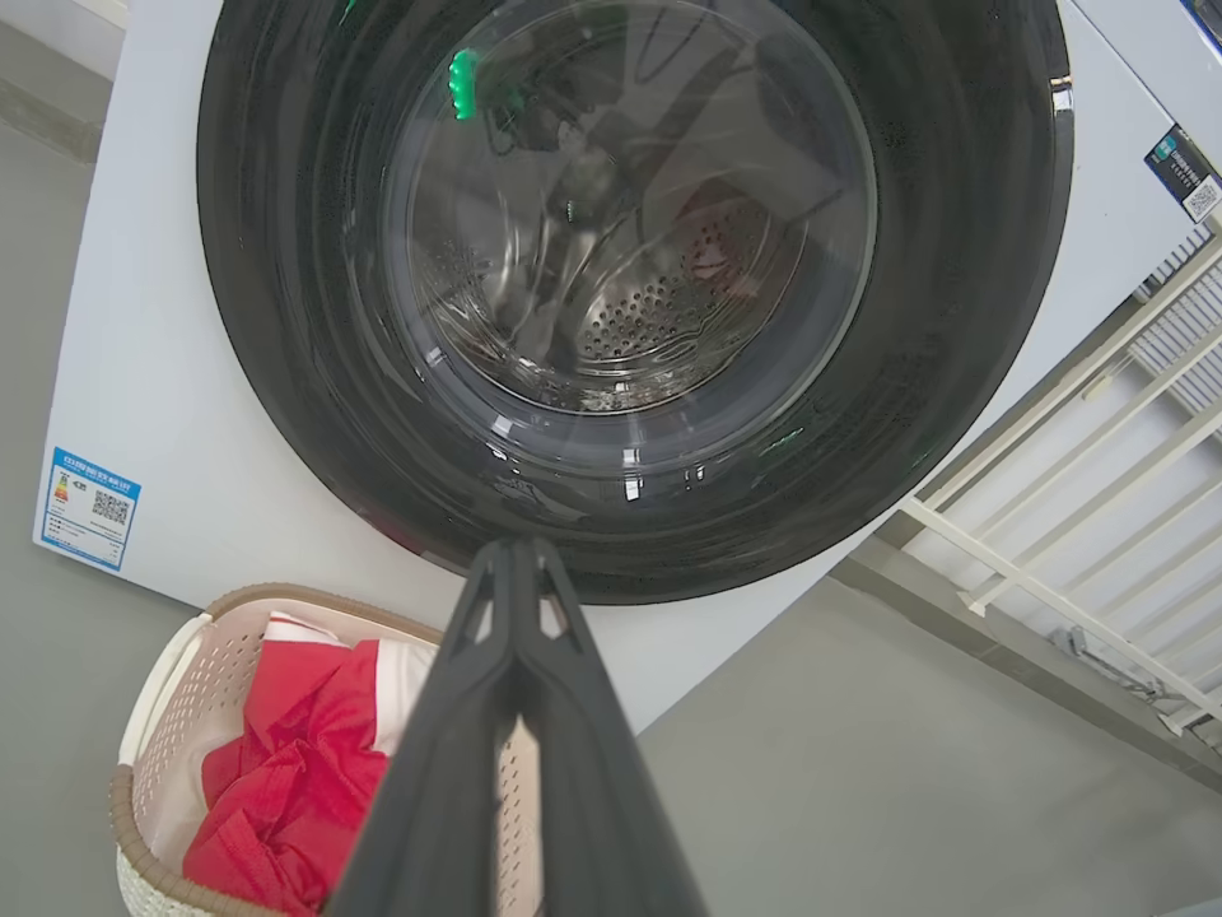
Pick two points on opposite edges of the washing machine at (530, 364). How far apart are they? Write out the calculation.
Real span ≈ 62.4 cm
Opposite edges: (59, 364), (1054, 364)
Span in pixels = 1054 - 59 = 995 px
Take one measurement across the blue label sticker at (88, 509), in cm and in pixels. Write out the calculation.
Real span ≈ 6.4 cm
Opposite edges: (46, 499), (131, 520)
Span in pixels = √((131 - 46)² + (520 - 499)²) = 88 px
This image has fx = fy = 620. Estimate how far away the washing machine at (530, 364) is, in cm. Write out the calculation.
Distance = focal length · real span / span in pixels = 620 · 62.4 / 995 = 38.9 cm
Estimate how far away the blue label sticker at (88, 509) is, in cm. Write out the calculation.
Distance = focal length · real span / span in pixels = 620 · 6.4 / 88 = 45.1 cm
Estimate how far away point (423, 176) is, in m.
0.344
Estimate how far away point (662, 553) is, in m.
0.419
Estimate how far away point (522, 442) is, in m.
0.432
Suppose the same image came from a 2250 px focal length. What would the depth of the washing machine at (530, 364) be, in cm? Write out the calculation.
Distance = focal length · real span / span in pixels = 2250 · 62.4 / 995 = 141.1 cm
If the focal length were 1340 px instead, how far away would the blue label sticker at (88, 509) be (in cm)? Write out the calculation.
Distance = focal length · real span / span in pixels = 1340 · 6.4 / 88 = 97.5 cm
